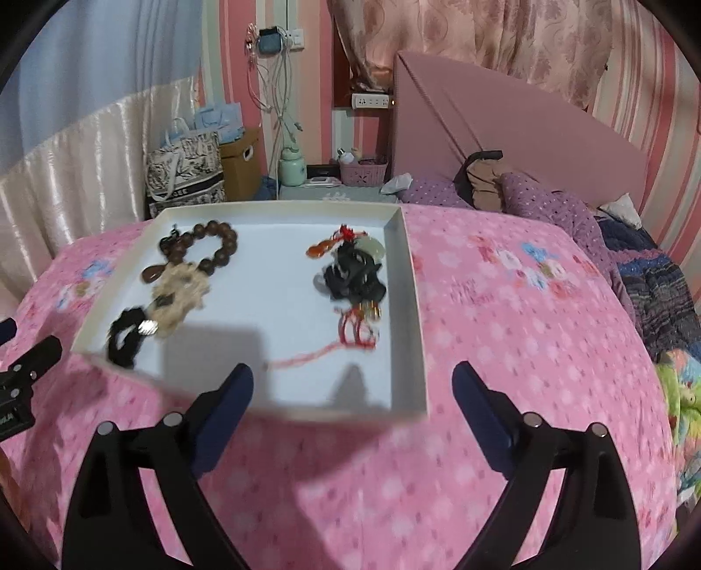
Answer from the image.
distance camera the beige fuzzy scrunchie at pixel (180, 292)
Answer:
roughly 222 mm
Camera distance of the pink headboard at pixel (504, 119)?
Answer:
roughly 832 mm
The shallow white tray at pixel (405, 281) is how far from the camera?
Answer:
roughly 242 mm
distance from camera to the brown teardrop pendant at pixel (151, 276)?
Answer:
roughly 255 mm
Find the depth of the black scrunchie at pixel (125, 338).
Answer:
roughly 189 mm
